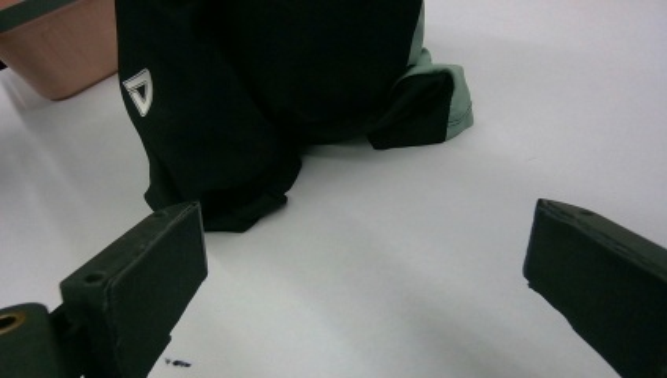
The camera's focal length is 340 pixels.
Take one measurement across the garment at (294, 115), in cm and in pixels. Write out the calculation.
Real span ~ 19.1 cm
Edges: (129, 115), (472, 115)
Apparent span = 472 - 129 = 343 px
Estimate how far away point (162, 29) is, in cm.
14.4
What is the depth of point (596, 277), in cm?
6.2
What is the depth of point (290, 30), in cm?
15.6
